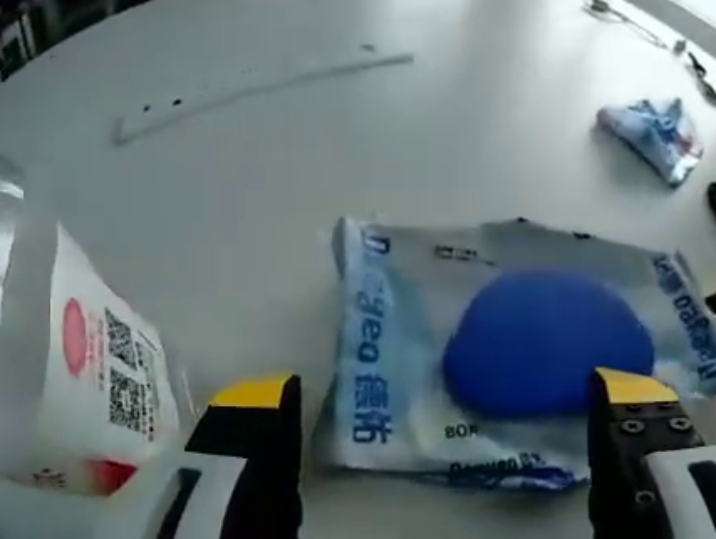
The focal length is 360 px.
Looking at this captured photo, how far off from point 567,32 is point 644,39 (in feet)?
1.336

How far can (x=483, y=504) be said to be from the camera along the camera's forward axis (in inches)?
4.58

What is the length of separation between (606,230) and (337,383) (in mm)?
191

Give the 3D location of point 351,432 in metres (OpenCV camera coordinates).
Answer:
(-0.005, 0.061, 0.125)

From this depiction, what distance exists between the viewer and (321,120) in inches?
9.64

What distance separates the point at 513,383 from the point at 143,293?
0.188 meters

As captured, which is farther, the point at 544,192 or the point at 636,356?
the point at 544,192

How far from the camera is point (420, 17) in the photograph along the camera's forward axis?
1.260 feet

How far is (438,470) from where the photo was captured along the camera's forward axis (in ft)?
0.394

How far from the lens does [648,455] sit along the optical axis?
0.180 feet

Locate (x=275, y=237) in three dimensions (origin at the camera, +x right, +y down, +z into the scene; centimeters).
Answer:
(-4.5, -1.6, 18.8)

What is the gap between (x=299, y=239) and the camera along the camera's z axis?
0.188m

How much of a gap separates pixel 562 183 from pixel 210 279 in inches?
9.11

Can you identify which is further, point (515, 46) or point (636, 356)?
point (515, 46)

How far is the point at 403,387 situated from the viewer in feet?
0.448

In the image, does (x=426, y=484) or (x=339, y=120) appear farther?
(x=339, y=120)

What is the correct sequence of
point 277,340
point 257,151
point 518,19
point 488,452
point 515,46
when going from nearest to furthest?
point 488,452 → point 277,340 → point 257,151 → point 515,46 → point 518,19

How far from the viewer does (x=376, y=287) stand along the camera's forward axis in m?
0.148

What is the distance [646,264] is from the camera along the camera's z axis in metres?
0.164

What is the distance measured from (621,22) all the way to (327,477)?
110.3cm

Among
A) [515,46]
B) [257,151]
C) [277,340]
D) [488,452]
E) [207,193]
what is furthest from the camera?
[515,46]

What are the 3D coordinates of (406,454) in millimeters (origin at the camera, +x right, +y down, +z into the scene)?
(15, 71, 123)

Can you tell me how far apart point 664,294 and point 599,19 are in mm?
819
